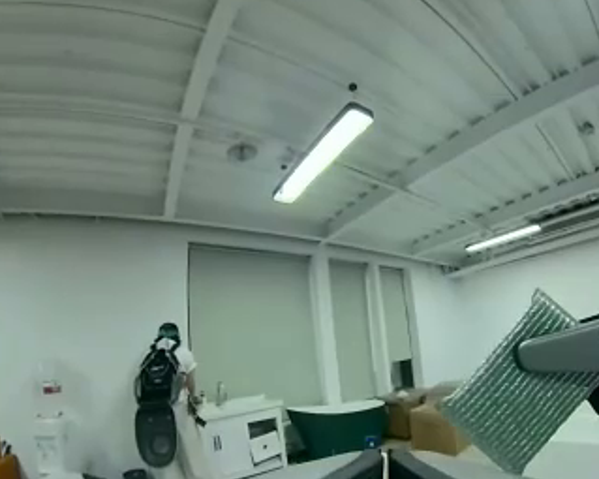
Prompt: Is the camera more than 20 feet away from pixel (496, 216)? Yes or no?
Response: no

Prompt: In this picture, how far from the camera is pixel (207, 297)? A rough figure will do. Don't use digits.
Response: eleven feet

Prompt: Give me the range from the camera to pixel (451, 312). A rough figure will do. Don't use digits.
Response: fifteen feet

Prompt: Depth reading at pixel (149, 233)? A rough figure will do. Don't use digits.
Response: ten feet

